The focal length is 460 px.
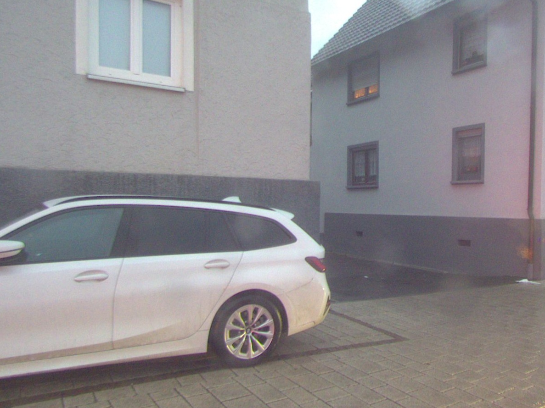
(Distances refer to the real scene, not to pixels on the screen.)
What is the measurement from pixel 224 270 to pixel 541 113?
8657 millimetres

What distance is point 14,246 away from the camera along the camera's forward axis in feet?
11.0

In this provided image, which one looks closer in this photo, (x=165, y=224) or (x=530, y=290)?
(x=165, y=224)

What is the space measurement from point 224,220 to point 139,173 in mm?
2093

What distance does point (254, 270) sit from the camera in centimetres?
408

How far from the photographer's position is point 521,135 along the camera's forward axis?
9.78m

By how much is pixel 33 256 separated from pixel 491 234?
32.0 ft

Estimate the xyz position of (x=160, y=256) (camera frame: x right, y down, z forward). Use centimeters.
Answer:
(-89, 41, 380)

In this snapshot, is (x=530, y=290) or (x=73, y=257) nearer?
(x=73, y=257)

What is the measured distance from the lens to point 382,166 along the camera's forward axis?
13989 mm

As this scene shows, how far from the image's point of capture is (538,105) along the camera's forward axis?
371 inches

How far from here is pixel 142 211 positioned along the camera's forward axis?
3.96 metres

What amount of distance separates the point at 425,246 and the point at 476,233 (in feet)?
5.64

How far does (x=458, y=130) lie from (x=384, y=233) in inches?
150

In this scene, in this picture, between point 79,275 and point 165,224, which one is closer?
point 79,275

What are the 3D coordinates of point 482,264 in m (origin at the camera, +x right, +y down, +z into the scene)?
(5.11, 1.43, 10.56)

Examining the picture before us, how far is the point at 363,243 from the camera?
14556 mm

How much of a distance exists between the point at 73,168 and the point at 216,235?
2424mm

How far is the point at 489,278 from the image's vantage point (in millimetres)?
9816

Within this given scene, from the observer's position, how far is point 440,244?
11.8 metres

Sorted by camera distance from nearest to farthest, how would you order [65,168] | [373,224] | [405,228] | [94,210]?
[94,210], [65,168], [405,228], [373,224]

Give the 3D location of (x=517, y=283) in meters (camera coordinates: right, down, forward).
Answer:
(4.84, 1.52, 8.47)

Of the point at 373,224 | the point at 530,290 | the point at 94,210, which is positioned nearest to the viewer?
the point at 94,210
